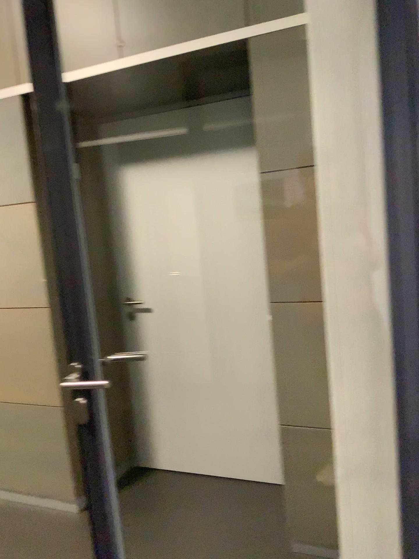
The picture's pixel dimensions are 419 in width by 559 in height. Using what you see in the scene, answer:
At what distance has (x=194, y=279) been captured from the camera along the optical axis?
8.13ft

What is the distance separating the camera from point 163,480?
8.54 ft

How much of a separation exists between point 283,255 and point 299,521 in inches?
43.8

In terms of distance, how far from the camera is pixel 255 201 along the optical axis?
2312 millimetres

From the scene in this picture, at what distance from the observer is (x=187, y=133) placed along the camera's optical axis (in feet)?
7.78

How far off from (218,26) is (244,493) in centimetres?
217

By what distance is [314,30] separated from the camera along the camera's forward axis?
3.59 ft

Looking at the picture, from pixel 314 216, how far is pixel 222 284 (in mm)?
825

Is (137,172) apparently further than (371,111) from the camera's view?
Yes

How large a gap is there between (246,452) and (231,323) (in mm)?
713

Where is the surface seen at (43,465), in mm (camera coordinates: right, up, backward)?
(-866, -973, -2418)

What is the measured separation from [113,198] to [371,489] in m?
1.94

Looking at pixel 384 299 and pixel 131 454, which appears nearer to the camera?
pixel 384 299

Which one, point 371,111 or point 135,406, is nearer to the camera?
point 371,111

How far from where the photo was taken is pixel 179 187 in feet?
7.99

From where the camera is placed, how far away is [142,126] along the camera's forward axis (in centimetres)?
246

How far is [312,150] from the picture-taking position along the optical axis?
4.56 ft

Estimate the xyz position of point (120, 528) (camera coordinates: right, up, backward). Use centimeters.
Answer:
(-41, -114, -211)

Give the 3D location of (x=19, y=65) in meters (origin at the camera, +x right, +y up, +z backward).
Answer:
(-0.88, 0.98, -2.16)

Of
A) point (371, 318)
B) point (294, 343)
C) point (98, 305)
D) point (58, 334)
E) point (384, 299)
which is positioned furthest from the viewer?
point (98, 305)

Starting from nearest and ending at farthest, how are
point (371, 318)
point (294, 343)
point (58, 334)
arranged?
point (371, 318)
point (294, 343)
point (58, 334)

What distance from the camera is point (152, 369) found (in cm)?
266

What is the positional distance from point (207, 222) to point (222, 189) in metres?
0.19
